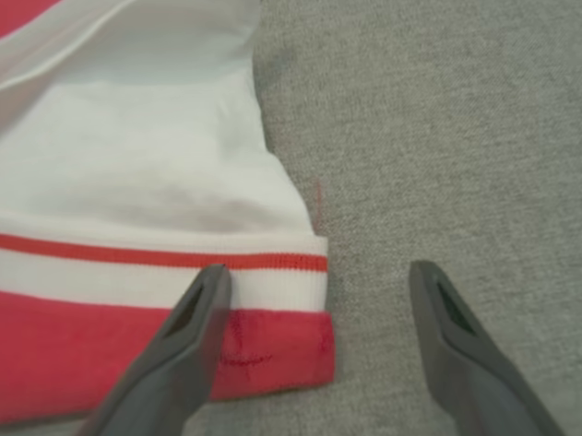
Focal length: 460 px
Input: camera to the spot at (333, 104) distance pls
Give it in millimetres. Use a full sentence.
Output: The camera is separated from the spot at (333, 104) by 149 millimetres.
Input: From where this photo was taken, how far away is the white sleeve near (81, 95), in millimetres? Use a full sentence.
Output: Relative to the camera, the white sleeve near (81, 95) sits at a depth of 130 millimetres.
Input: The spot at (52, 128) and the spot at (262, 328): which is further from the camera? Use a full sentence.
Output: Of the spot at (52, 128) and the spot at (262, 328), the camera is farther from the spot at (52, 128).
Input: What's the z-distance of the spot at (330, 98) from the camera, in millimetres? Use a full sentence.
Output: Along the camera's viewing axis, the spot at (330, 98) is 152 millimetres out.
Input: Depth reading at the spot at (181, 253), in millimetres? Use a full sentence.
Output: The spot at (181, 253) is at a depth of 110 millimetres.
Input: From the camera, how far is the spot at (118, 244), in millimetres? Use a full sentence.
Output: The estimated depth of the spot at (118, 244) from the camera is 112 millimetres.
